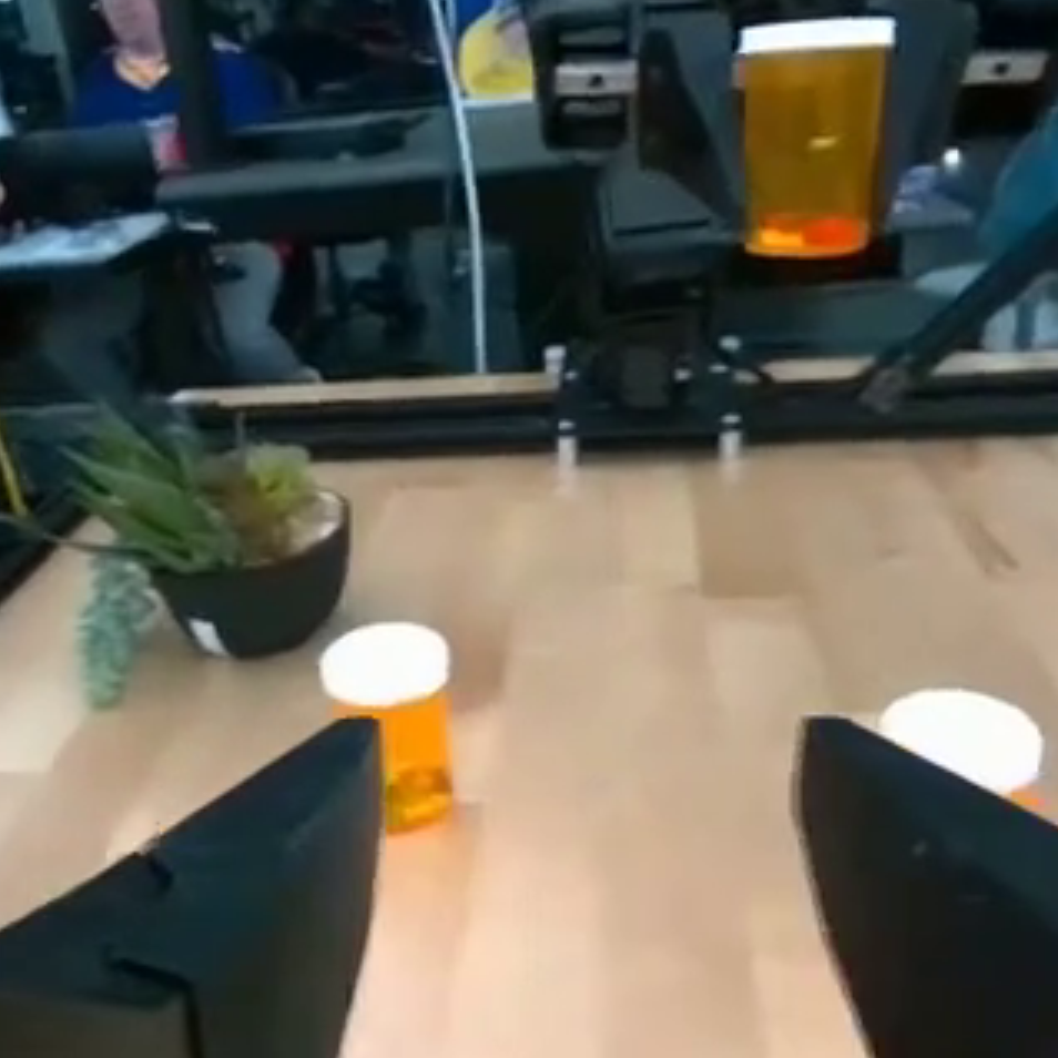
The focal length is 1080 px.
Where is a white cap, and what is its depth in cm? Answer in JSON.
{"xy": [387, 660], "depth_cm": 38.5}
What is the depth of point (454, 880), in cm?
37.5
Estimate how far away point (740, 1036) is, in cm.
30.8
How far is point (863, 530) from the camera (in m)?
0.587
